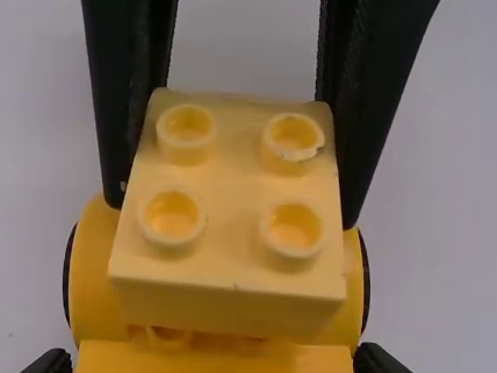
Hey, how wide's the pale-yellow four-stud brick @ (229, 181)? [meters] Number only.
0.033
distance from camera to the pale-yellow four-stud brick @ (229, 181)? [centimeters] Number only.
7.3
